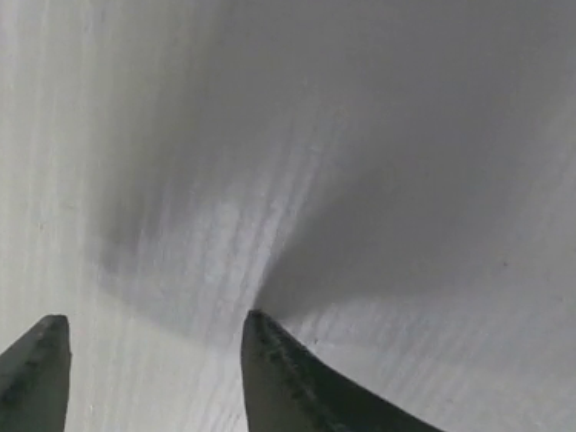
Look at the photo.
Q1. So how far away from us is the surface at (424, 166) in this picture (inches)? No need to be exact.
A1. about 5 inches

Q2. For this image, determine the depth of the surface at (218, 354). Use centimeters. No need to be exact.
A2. about 16 centimeters

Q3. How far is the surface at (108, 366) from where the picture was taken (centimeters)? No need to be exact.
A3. about 18 centimeters

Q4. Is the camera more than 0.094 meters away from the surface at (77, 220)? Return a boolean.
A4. true

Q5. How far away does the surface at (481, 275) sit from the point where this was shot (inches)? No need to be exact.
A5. about 5 inches

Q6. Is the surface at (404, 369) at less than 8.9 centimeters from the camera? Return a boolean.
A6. false

